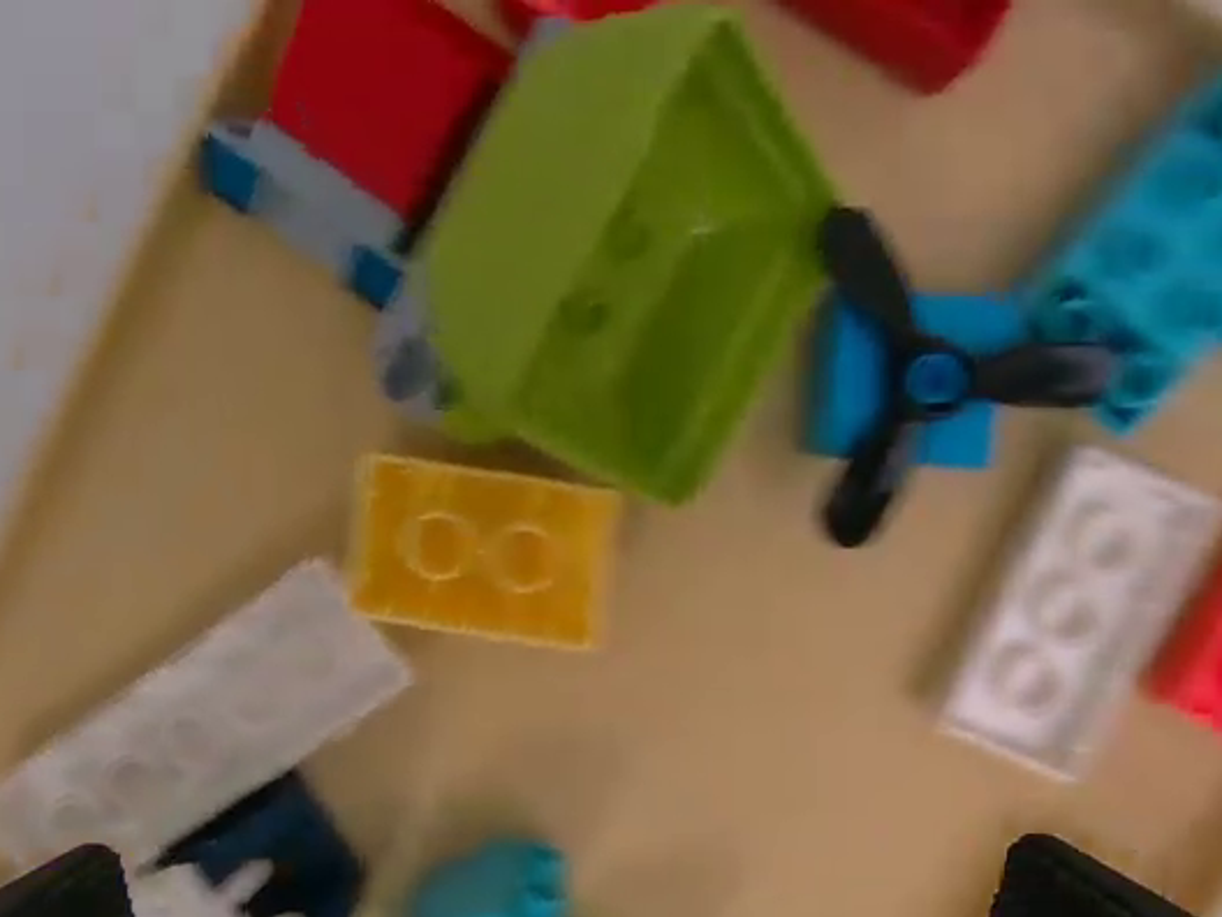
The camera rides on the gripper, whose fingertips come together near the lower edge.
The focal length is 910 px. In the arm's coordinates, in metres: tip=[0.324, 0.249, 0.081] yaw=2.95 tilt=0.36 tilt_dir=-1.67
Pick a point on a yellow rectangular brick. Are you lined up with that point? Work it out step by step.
Yellow rectangular brick: at (484, 552)
Where the gripper would land: (581, 672)
Error right in the image ≈ -0.019 m
Error up in the image ≈ 0.029 m
Image right, in the arm's axes = (cos(yaw), sin(yaw)) = (cos(2.95), sin(2.95)) = (-0.982, 0.190)
Image up, in the arm's axes = (-sin(yaw), cos(yaw)) = (-0.190, -0.982)
Move = error right × image right + error up × image up = -0.019 × (-0.982, 0.190) + 0.029 × (-0.190, -0.982) = (0.013, -0.032) m
Target = tip + move = (0.324, 0.249) + (0.013, -0.032) = (0.337, 0.217) m
Distance to move = √(0.013² + (-0.032)²) = 0.035 m
Lined up (within 0.02 m)? 0.035 ≥ 0.02, so no
